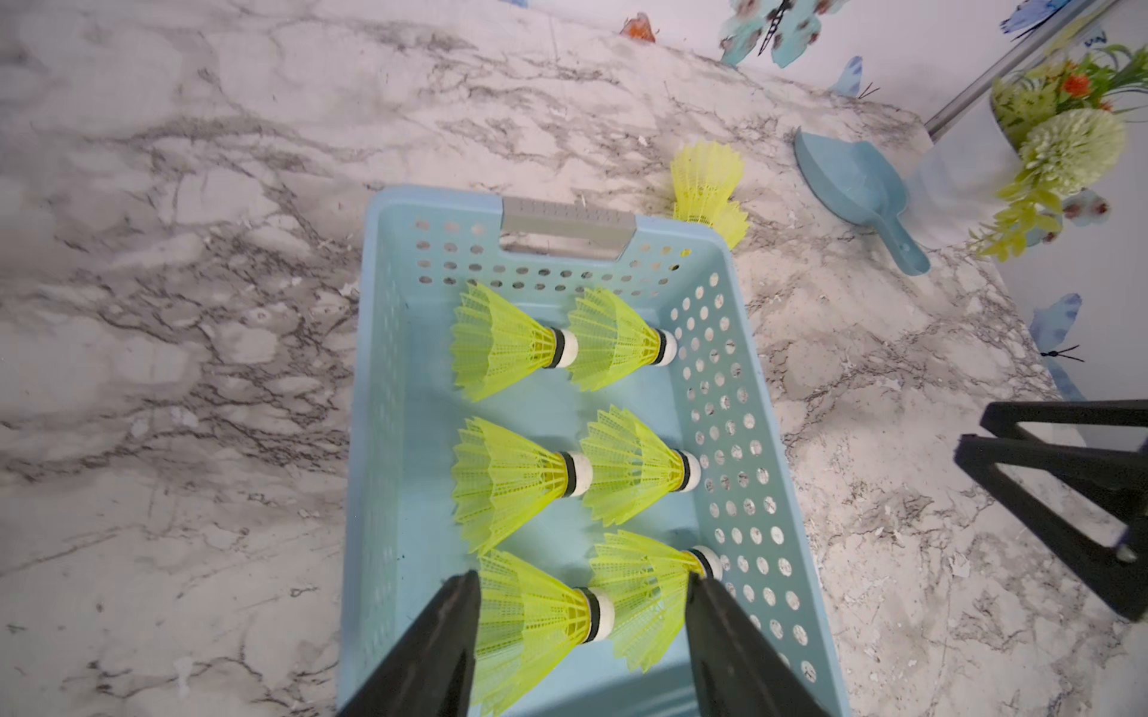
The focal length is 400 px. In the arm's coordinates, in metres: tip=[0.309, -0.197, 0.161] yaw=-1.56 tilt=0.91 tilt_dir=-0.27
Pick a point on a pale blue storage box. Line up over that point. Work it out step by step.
Pale blue storage box: pixel (432, 247)
Going straight down, the gripper lands at: (498, 567)
Offset right in the picture ≈ -0.052 m
Offset up in the picture ≈ 0.154 m
Picture right, in the arm's axes = (cos(yaw), sin(yaw)) = (cos(-1.56), sin(-1.56)) = (0.011, -1.000)
Picture up, in the arm's axes = (-sin(yaw), cos(yaw)) = (1.000, 0.011)
Move = offset right · picture right + offset up · picture up = -0.052 · (0.011, -1.000) + 0.154 · (1.000, 0.011) = (0.153, 0.054) m
Goal = tip + move = (0.309, -0.197) + (0.153, 0.054) = (0.462, -0.143) m
Length of the move = √(0.153² + 0.054²) = 0.162 m
Lined up already (within 0.02 m)? 0.162 ≥ 0.02, so no
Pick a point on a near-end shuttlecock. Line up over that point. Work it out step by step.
Near-end shuttlecock: pixel (640, 469)
Going straight down, the gripper lands at: (498, 567)
Offset right in the picture ≈ 0.074 m
Offset up in the picture ≈ 0.046 m
Picture right, in the arm's axes = (cos(yaw), sin(yaw)) = (cos(-1.56), sin(-1.56)) = (0.011, -1.000)
Picture up, in the arm's axes = (-sin(yaw), cos(yaw)) = (1.000, 0.011)
Move = offset right · picture right + offset up · picture up = 0.074 · (0.011, -1.000) + 0.046 · (1.000, 0.011) = (0.047, -0.073) m
Goal = tip + move = (0.309, -0.197) + (0.047, -0.073) = (0.356, -0.270) m
Length of the move = √(0.047² + (-0.073)²) = 0.087 m
Lined up already (within 0.02 m)? 0.087 ≥ 0.02, so no
